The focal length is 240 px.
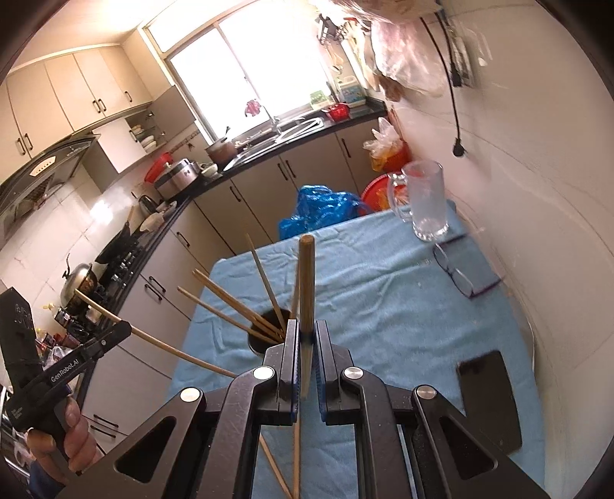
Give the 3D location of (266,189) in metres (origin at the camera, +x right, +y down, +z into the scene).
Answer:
(-0.240, -0.498, 1.483)

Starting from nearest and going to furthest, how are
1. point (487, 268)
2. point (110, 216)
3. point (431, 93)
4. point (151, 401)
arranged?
1. point (487, 268)
2. point (431, 93)
3. point (151, 401)
4. point (110, 216)

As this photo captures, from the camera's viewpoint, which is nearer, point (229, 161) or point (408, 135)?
point (408, 135)

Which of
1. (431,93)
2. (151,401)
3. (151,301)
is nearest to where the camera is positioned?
(431,93)

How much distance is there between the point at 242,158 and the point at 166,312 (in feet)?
3.698

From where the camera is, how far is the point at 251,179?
4.697 feet

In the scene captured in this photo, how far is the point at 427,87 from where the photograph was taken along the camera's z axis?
38.0 cm

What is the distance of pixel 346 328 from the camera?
0.391 metres

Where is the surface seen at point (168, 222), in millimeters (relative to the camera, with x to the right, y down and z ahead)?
(-837, -270, 1284)

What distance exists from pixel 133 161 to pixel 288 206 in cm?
122.8

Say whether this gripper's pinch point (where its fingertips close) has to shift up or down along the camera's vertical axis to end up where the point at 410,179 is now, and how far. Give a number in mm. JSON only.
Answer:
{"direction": "up", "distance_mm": 193}

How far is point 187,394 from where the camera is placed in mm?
63

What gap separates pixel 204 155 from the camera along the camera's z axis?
5.825 feet

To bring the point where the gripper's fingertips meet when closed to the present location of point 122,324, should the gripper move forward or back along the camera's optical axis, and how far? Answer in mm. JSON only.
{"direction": "forward", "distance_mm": 56}

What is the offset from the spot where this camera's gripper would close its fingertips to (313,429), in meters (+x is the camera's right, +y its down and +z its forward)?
(0.015, 0.206, 0.158)

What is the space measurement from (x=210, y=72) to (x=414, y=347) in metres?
2.217

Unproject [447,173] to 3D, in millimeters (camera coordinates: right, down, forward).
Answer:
(498, -316, 658)

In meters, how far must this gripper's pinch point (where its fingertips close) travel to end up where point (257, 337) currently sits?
0.232

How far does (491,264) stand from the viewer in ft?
1.102

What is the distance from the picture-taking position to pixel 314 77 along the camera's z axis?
139.8 centimetres

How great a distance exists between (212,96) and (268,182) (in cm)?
103.3

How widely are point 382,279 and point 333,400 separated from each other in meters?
0.386

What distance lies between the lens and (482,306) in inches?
11.72

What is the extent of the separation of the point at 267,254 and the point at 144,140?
180.7 centimetres

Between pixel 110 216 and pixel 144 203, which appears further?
pixel 144 203

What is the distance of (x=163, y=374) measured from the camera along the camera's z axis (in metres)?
0.949

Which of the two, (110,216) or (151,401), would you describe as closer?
(151,401)
